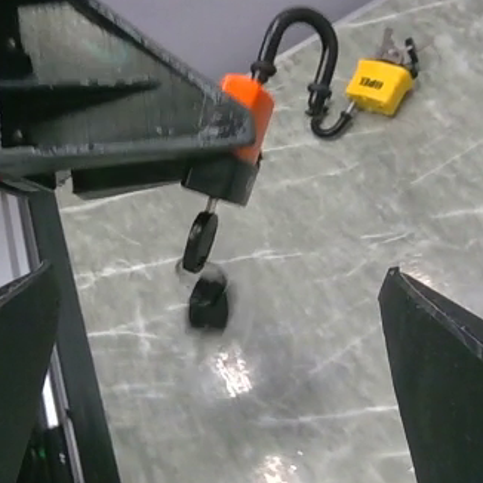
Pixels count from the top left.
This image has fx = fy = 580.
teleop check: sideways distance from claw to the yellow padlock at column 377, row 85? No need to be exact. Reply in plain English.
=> The side-to-side move that centers the gripper on the yellow padlock at column 377, row 85 is 12 centimeters to the right.
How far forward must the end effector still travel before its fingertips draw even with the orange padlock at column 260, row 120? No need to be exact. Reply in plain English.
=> The forward offset of the orange padlock at column 260, row 120 from the gripper's fingertips along the approach axis is 7 centimeters.
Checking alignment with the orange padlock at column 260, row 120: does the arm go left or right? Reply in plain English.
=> To line up with the orange padlock at column 260, row 120, the gripper must shift right.
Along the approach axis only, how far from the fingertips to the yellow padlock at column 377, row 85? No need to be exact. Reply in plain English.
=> The forward offset of the yellow padlock at column 377, row 85 from the gripper's fingertips along the approach axis is 32 centimeters.
